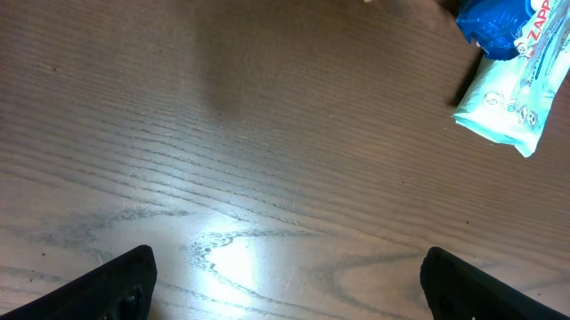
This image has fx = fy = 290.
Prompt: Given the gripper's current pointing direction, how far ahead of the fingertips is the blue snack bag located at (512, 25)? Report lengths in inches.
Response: 5.4

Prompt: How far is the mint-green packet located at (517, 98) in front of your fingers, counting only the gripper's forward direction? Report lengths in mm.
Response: 140

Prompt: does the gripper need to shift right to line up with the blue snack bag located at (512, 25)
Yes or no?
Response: yes

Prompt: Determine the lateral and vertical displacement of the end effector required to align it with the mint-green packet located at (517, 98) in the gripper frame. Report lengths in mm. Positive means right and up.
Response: [+171, +21]

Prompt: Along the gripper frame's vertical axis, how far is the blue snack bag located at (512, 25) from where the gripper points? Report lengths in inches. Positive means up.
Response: +2.7

